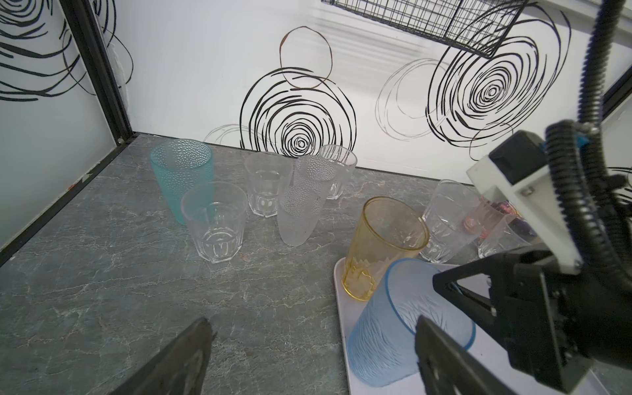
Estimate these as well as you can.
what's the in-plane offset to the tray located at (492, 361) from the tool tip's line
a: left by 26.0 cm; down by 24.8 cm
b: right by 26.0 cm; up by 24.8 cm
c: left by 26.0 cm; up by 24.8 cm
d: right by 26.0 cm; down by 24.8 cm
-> d
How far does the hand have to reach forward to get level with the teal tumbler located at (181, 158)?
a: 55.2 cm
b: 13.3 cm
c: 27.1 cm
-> c
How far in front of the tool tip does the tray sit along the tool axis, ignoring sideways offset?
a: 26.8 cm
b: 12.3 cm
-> b
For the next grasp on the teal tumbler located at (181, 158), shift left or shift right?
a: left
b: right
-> a
